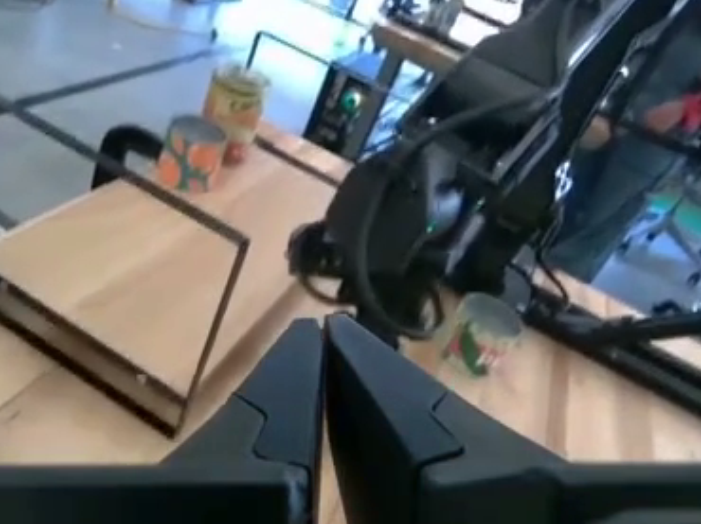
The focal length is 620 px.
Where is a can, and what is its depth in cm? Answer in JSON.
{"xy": [233, 104], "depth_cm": 66.2}
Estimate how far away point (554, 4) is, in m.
0.42
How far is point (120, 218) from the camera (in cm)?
56.3
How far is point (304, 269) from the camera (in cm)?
46.0
